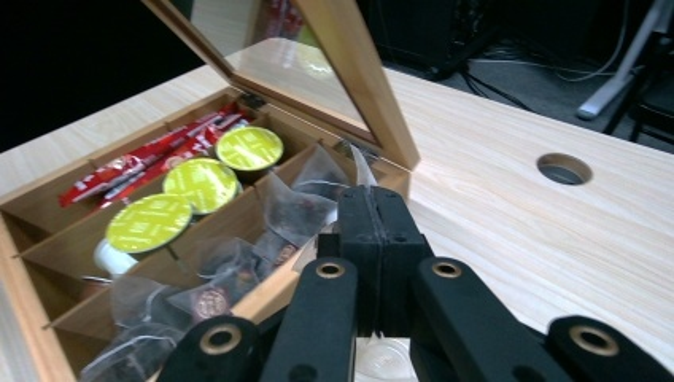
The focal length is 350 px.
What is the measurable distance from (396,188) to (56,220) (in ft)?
0.923

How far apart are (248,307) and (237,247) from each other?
0.065 meters

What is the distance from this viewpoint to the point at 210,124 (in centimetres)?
30.5

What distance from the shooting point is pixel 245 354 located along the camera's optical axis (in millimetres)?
54

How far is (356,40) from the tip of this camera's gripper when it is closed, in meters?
0.078

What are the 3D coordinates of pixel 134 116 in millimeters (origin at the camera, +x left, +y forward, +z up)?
(285, 485, 104)

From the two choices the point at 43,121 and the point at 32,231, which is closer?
the point at 32,231

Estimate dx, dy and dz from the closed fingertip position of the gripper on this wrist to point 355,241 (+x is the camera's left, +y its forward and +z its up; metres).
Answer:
(0.004, -0.032, -0.005)

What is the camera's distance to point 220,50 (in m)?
0.307

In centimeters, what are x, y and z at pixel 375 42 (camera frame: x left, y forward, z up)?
(-20.5, 178.9, 77.0)

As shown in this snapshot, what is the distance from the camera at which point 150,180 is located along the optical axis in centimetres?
27.0

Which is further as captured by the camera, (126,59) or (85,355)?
(126,59)

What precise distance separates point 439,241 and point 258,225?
0.152m

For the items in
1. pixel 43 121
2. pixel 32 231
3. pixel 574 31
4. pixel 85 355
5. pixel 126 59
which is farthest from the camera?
pixel 574 31

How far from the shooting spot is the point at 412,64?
1794mm

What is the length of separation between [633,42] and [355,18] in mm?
1968

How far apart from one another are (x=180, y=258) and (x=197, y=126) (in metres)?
0.129

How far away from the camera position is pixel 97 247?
0.244 meters

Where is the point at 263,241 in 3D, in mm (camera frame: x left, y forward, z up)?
(52, 247, -36)

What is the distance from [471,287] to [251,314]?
0.141 meters

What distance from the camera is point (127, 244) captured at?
0.211m

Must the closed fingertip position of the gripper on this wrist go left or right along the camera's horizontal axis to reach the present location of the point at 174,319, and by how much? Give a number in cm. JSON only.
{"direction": "left", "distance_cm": 10.0}

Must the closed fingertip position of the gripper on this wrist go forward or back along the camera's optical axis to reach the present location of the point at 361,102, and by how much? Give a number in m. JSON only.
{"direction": "forward", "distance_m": 0.076}

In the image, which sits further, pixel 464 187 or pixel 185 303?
pixel 464 187

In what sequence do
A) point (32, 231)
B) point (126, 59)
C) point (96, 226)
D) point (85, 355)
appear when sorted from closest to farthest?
1. point (85, 355)
2. point (96, 226)
3. point (32, 231)
4. point (126, 59)

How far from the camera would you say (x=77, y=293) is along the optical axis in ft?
0.832

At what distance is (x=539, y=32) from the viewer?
1.688 meters
